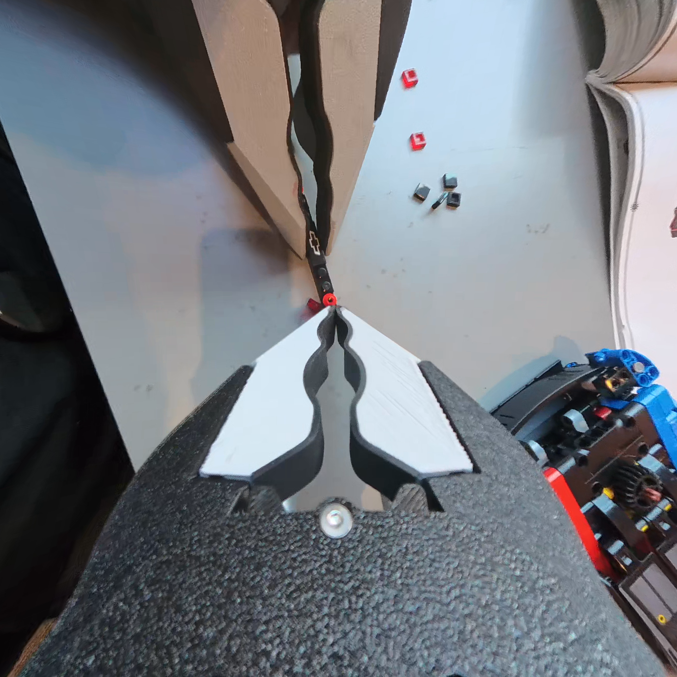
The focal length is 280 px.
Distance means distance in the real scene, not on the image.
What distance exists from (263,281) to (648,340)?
0.270 m

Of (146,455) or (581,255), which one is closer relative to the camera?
(146,455)

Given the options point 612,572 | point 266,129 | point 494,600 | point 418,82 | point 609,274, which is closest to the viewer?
point 494,600

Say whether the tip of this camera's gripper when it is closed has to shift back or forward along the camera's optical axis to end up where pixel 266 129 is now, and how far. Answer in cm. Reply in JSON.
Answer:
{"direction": "back", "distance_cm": 4.5}

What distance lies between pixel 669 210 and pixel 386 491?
10.71 inches

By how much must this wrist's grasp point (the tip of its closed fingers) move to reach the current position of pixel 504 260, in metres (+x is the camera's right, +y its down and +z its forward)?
(0.110, -0.037, 0.034)

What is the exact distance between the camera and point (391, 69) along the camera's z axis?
0.368 feet

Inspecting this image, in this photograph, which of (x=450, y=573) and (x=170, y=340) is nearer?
(x=450, y=573)

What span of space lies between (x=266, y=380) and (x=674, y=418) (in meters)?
0.203

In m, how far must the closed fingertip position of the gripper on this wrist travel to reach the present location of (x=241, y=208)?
0.080

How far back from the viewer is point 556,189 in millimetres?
194

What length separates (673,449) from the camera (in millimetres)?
144

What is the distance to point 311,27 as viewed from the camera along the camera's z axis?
97 mm

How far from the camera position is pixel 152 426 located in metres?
0.149

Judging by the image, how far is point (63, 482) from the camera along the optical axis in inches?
5.97

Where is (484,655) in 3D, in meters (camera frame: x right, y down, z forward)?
(0.019, 0.042, 0.038)

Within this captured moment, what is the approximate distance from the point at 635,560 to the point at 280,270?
0.218m

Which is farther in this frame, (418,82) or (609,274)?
(609,274)

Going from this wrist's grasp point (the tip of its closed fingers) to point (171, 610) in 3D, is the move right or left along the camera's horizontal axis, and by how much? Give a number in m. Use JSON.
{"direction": "left", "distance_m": 0.024}

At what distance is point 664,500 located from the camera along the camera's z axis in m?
0.135

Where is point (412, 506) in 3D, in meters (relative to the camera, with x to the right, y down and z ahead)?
(0.015, 0.034, 0.057)

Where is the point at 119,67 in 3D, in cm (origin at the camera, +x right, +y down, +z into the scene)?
(-11.4, -14.1, 14.8)

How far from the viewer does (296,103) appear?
5.88 inches

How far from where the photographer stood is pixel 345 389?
0.167m

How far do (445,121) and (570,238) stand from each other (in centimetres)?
11.6

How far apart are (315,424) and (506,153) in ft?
0.716

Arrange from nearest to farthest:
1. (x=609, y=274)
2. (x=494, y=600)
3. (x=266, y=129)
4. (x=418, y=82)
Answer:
(x=494, y=600), (x=266, y=129), (x=418, y=82), (x=609, y=274)
